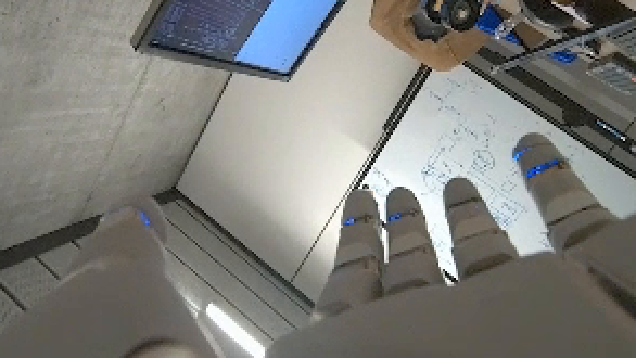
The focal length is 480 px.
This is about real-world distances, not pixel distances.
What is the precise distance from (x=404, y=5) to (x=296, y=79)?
828 millimetres

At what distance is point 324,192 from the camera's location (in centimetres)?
260.0

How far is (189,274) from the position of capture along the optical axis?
7.586ft

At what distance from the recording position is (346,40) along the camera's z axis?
2456 mm

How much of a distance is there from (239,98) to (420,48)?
110.8cm

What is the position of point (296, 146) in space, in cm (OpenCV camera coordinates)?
(-12.6, -16.5, 262.1)

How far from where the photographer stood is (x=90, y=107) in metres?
1.800

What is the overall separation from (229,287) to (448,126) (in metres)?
1.273

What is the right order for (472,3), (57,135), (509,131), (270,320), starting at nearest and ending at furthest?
1. (472,3)
2. (57,135)
3. (509,131)
4. (270,320)

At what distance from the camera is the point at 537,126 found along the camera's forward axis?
2.039 m

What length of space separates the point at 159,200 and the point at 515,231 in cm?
184.7

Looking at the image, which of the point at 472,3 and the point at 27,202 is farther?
the point at 27,202

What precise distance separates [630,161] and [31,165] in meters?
2.332

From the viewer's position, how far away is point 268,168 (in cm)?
269.2

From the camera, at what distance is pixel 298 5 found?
1.156 meters

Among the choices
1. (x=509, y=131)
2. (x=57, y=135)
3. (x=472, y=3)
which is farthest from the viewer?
(x=509, y=131)

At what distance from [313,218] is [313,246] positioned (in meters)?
0.145

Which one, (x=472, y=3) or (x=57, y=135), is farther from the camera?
(x=57, y=135)

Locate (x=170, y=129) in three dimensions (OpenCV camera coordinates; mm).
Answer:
(-767, -237, 2440)

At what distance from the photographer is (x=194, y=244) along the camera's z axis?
252.9 centimetres

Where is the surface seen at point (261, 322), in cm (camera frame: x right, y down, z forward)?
(-28.0, 63.6, 233.3)

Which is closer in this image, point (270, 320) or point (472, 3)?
point (472, 3)

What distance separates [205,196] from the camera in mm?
2841
